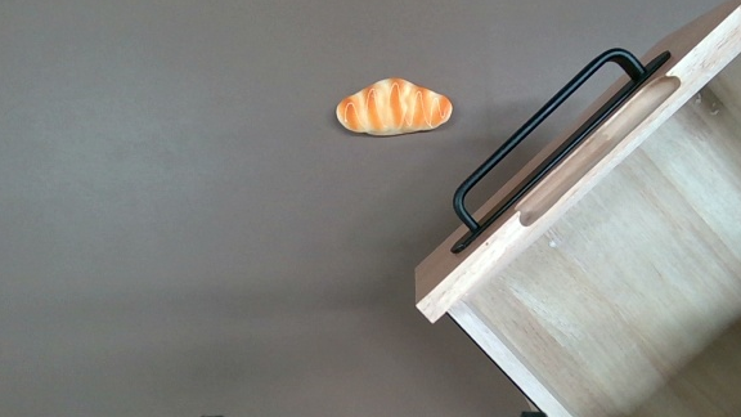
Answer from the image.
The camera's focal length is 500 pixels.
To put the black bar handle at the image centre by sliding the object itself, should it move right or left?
Left
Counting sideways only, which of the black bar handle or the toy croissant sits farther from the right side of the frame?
The toy croissant
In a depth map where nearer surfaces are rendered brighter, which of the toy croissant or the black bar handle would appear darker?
The toy croissant
